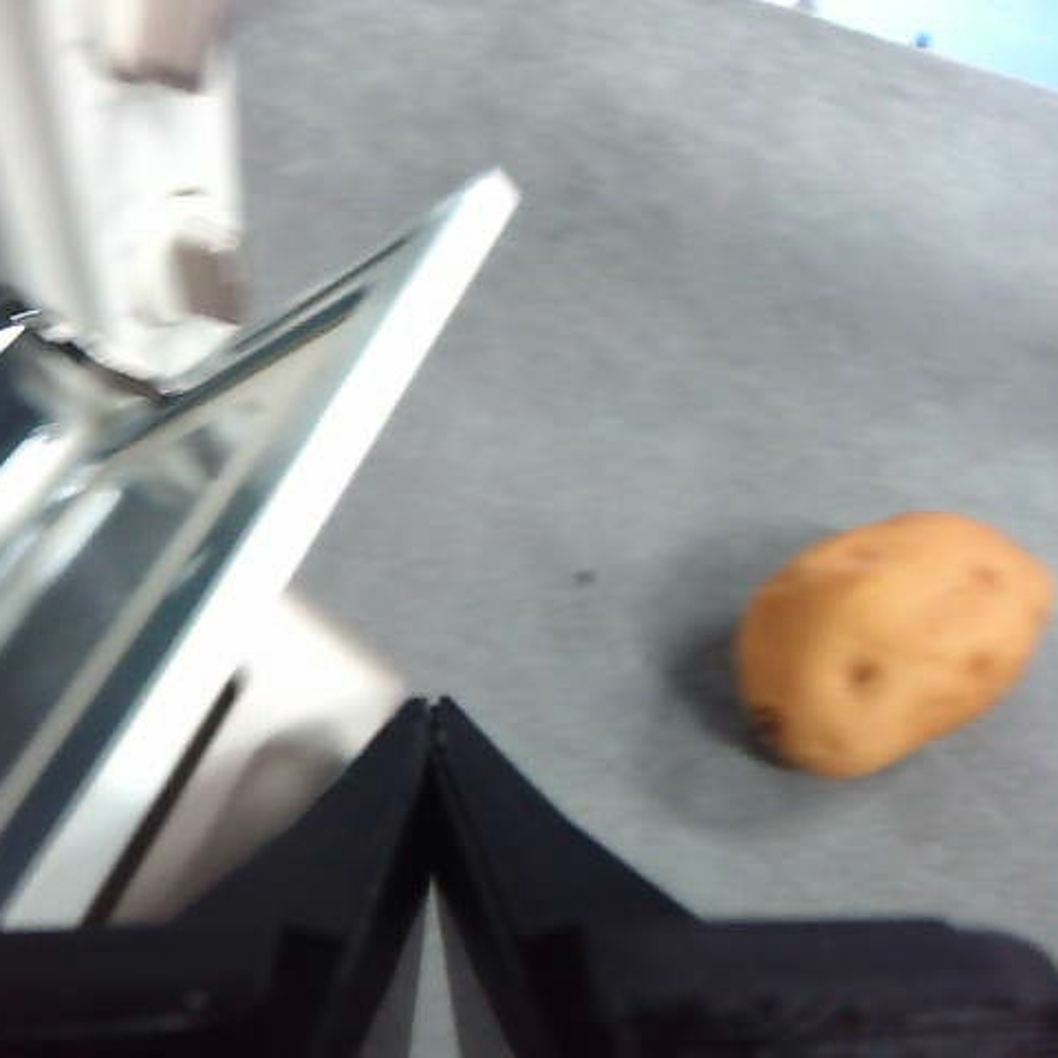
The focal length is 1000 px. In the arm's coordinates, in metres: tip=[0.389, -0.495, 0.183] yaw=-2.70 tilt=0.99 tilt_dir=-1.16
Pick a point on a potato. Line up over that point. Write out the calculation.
Potato: pixel (893, 629)
Where the gripper would land: (403, 1022)
Gap right in the image ≈ 0.125 m
Gap up in the image ≈ 0.084 m
Image right, in the arm's axes = (cos(yaw), sin(yaw)) = (cos(-2.70), sin(-2.70)) = (-0.904, -0.427)
Image up, in the arm's axes = (-sin(yaw), cos(yaw)) = (0.427, -0.904)
Move = gap right * image right + gap up * image up = 0.125 * (-0.904, -0.427) + 0.084 * (0.427, -0.904) = (-0.077, -0.129) m
New position = tip + move = (0.389, -0.495) + (-0.077, -0.129) = (0.312, -0.624) m
Distance to move = sqrt((-0.077)^2 + (-0.129)^2) = 0.150 m
Lined up before the move (within 0.02 m)? 0.150 >= 0.02, so no
